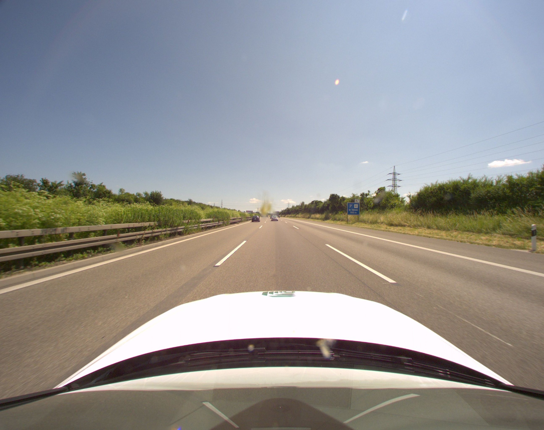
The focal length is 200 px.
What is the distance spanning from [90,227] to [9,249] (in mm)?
2534

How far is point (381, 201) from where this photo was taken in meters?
30.3

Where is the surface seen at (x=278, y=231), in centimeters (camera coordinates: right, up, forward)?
(28, -164, 1936)

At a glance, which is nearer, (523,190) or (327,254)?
(327,254)

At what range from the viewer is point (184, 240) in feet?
42.7

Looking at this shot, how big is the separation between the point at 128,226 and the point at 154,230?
169 cm

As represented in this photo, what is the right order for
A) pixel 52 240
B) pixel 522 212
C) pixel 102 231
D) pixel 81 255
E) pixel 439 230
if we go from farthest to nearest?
pixel 439 230
pixel 522 212
pixel 102 231
pixel 81 255
pixel 52 240

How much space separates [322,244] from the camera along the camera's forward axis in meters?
10.5

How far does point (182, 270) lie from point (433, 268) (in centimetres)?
711

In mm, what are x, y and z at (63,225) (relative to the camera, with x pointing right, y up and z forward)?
(-7079, -386, 6774)

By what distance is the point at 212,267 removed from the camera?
6.03 meters

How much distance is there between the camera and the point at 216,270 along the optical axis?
5657 mm

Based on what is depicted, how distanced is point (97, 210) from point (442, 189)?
26576 mm

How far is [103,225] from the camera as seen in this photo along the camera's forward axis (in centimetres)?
805

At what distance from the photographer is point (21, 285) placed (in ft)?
15.1

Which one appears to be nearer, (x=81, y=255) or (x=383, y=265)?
(x=383, y=265)

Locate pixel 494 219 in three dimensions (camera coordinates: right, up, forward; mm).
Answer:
(14124, -365, 13120)

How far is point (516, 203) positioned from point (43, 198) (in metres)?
24.9

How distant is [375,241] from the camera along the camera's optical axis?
11615 millimetres

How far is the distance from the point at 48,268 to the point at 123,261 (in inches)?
67.9

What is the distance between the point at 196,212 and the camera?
17.4 meters

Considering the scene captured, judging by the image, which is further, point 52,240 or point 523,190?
point 523,190

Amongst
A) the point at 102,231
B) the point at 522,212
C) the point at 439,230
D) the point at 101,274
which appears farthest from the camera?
the point at 439,230
